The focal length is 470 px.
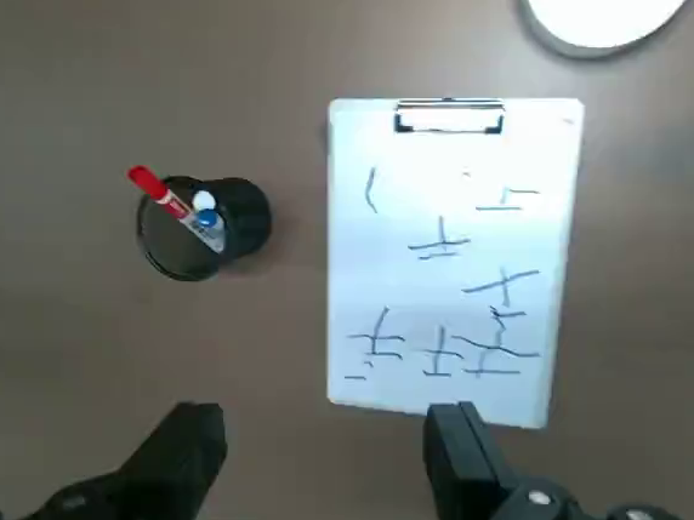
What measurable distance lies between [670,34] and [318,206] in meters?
0.329

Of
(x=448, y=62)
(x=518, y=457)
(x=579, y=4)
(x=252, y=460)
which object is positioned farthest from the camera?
(x=252, y=460)

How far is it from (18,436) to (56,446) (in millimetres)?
59

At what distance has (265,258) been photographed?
0.493m

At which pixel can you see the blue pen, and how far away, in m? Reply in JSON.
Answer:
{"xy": [206, 222], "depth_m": 0.361}

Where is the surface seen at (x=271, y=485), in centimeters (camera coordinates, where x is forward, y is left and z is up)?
(54.7, 8.9, -26.6)

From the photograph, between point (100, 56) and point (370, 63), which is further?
point (100, 56)

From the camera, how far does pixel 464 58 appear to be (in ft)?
1.346

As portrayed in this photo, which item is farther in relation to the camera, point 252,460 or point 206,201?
point 252,460

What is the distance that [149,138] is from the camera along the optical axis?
1.639 feet

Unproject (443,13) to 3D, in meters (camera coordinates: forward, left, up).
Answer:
(0.408, -0.084, 0.215)

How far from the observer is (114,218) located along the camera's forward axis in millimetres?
529

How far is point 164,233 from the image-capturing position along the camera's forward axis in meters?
0.435

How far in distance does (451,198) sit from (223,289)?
0.260 meters

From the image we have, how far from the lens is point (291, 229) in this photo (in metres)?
0.480

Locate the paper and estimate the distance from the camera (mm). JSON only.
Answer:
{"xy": [453, 250], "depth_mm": 443}

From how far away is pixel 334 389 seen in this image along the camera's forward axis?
0.503 meters

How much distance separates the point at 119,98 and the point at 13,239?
0.227m

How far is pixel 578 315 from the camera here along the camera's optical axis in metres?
0.427
